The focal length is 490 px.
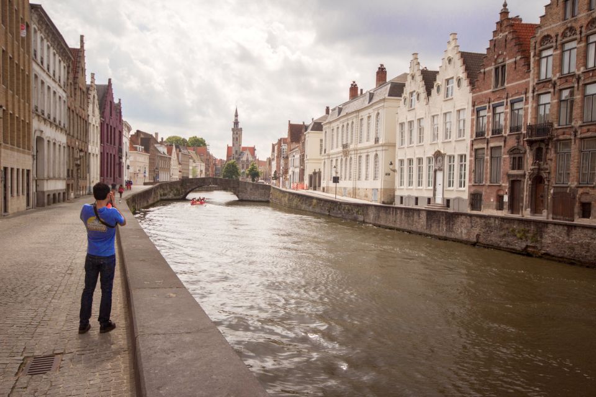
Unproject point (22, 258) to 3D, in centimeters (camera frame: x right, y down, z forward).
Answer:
(-542, 119, 966)

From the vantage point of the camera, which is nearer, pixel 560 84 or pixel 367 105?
pixel 560 84

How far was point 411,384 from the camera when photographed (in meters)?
6.50

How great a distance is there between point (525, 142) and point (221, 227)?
53.2 ft

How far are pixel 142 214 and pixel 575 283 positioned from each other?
28267 millimetres

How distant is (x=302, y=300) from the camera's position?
1073 centimetres

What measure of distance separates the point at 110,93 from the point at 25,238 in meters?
42.8

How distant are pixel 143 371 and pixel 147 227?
74.7 feet

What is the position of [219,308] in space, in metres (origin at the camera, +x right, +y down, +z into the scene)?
(-1.54, 2.16, 9.65)

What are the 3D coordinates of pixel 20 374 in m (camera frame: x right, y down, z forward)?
(-2.37, 1.51, 4.21)

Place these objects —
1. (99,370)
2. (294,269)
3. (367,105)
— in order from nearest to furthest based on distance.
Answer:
1. (99,370)
2. (294,269)
3. (367,105)

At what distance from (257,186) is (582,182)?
4772 centimetres

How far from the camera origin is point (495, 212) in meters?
26.2

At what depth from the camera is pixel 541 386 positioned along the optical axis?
661 cm

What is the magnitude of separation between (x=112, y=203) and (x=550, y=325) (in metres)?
8.27

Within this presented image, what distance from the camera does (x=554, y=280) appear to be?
546 inches

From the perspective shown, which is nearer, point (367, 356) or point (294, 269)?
point (367, 356)

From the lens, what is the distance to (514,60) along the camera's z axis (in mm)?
25375

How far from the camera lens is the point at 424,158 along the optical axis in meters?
33.4

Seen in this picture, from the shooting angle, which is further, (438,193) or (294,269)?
(438,193)

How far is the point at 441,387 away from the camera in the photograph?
6.45 metres

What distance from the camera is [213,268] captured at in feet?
46.0

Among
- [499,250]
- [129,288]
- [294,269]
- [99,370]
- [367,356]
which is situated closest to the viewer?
[99,370]
